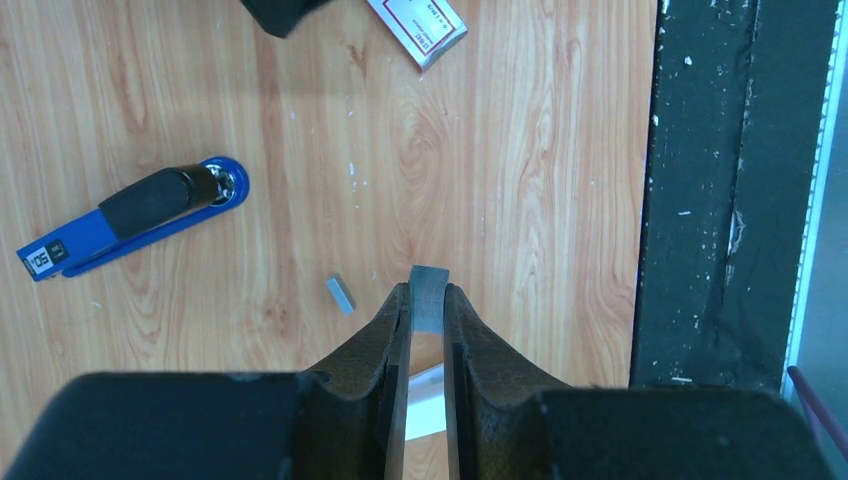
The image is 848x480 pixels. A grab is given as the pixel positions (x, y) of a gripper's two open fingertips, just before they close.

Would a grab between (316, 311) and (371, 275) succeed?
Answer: Yes

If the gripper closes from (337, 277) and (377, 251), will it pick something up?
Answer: No

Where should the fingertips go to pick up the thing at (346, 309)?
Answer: [[325, 301], [360, 282]]

